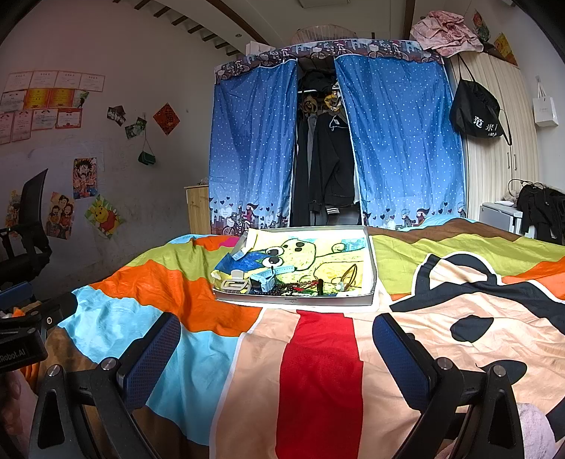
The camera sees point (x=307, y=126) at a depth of 1.29 meters.
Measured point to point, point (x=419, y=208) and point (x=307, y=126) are 0.81 meters apart.
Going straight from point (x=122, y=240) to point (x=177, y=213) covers 0.81 meters.
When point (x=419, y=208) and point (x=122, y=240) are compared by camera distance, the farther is point (x=122, y=240).
